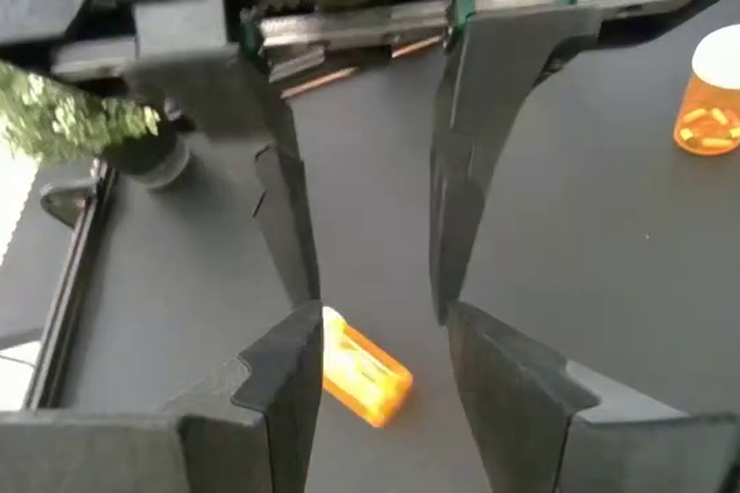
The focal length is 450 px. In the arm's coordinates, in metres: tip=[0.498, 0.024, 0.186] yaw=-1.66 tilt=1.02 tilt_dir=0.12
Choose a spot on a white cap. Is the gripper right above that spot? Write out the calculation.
White cap: at (737, 52)
Where the gripper would land: (472, 467)
Error right in the picture ≈ 0.193 m
Error up in the picture ≈ 0.191 m
Picture right, in the arm's axes = (cos(yaw), sin(yaw)) = (cos(-1.66), sin(-1.66)) = (-0.089, -0.996)
Picture up, in the arm's axes = (-sin(yaw), cos(yaw)) = (0.996, -0.089)
Move = error right * picture right + error up * picture up = 0.193 * (-0.089, -0.996) + 0.191 * (0.996, -0.089) = (0.173, -0.209) m
New position = tip + move = (0.498, 0.024) + (0.173, -0.209) = (0.671, -0.185) m
Length of the move = sqrt(0.173^2 + (-0.209)^2) = 0.271 m
Lined up (within 0.02 m)? 0.271 >= 0.02, so no
